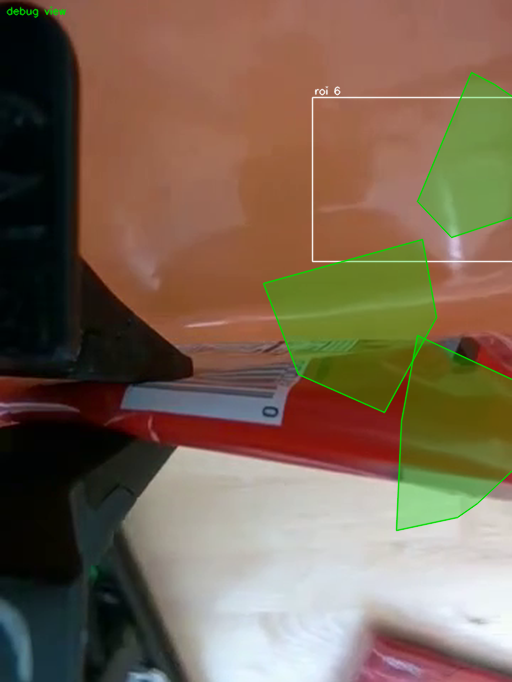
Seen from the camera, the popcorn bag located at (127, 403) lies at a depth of 7.4 centimeters.
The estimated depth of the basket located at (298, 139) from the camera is 17.1 centimeters.
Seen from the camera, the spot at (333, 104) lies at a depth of 16.5 centimeters.
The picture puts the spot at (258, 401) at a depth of 6.8 centimeters.
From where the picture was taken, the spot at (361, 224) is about 17.9 centimeters away.
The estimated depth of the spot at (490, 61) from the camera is 15.8 centimeters.
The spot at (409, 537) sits 24.6 centimeters from the camera.
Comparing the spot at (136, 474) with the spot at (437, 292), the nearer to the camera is the spot at (136, 474).
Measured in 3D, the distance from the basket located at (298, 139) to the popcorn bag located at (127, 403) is 13.5 centimeters.
